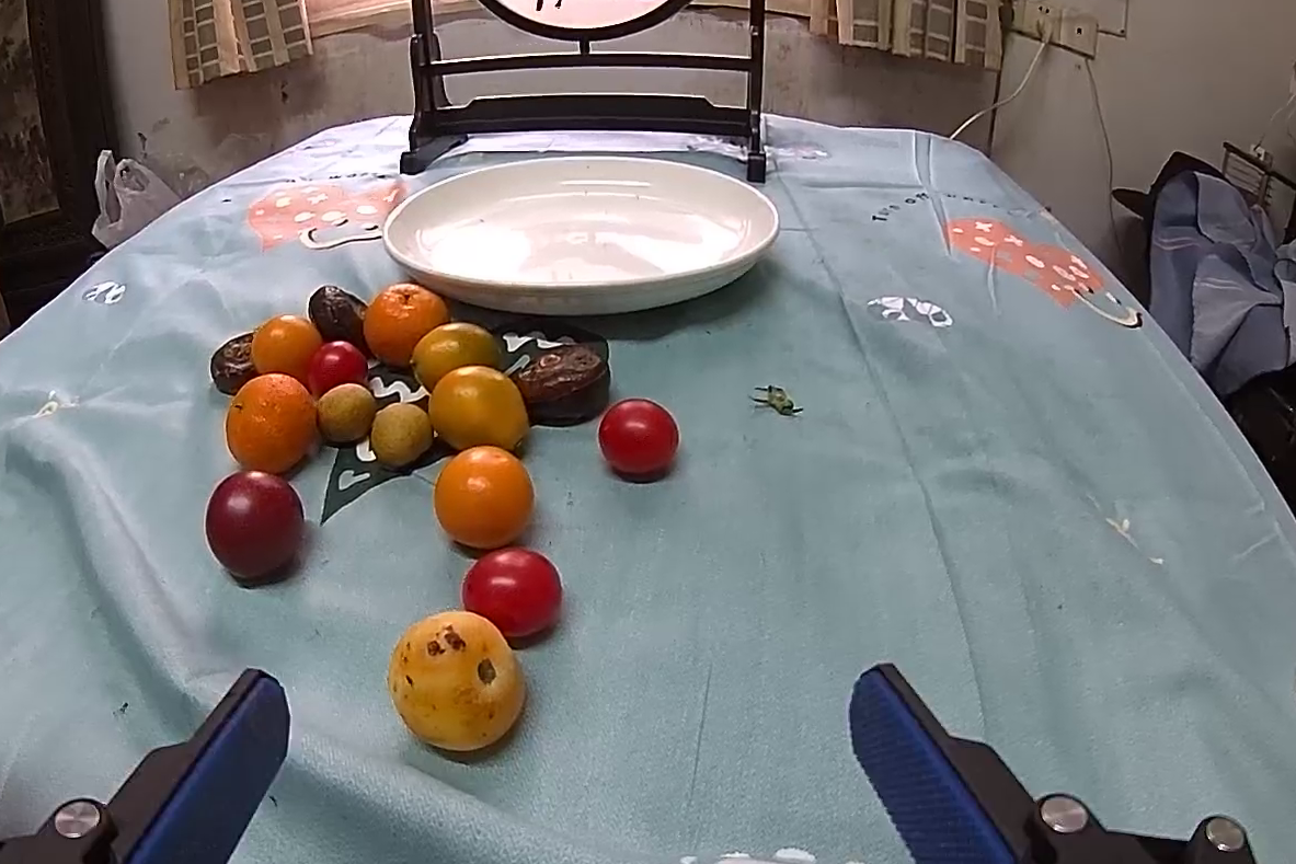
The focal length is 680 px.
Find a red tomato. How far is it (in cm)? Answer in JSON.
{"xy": [512, 589], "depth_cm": 20.3}
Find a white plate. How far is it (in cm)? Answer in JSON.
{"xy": [548, 233], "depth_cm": 44.9}
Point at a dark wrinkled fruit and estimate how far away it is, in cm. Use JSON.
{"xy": [566, 387], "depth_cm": 28.8}
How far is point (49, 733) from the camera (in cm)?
17.0
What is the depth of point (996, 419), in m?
0.275
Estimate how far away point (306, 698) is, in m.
0.195
